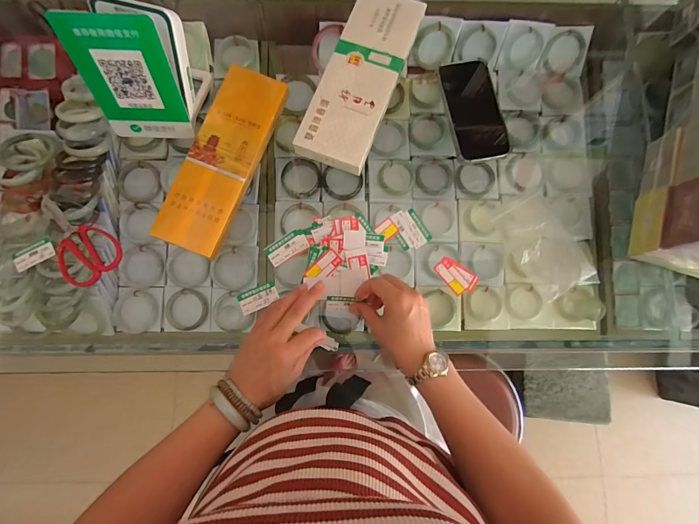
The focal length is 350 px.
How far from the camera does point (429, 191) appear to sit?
62.1 cm

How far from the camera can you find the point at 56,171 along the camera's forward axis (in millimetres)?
515

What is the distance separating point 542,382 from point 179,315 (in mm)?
1080

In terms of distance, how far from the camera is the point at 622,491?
1363 mm

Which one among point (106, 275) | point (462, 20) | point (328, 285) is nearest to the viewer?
point (328, 285)

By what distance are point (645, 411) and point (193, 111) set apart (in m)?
1.85

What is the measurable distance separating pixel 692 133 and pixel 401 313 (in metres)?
0.46

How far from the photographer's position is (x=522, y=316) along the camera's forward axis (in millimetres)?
613

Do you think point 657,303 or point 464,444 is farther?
point 657,303

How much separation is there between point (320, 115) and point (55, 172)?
0.42 m

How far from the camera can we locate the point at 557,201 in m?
0.64

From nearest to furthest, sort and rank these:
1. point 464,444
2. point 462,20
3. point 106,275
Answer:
point 464,444 → point 106,275 → point 462,20

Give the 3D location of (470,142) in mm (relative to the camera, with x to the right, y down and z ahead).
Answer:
(174, -173, 520)

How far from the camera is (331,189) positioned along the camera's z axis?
0.60m

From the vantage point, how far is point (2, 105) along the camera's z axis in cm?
57.3

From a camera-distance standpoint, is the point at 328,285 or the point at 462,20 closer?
the point at 328,285

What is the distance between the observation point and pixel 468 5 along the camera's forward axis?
584 millimetres

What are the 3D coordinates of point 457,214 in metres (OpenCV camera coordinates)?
(0.188, -0.082, 0.624)

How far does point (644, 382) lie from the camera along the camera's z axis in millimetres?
1426

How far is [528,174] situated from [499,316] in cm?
25.6

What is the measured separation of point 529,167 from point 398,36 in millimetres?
318

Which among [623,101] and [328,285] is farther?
[623,101]

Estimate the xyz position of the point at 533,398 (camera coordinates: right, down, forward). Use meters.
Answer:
(0.564, 0.423, 1.092)
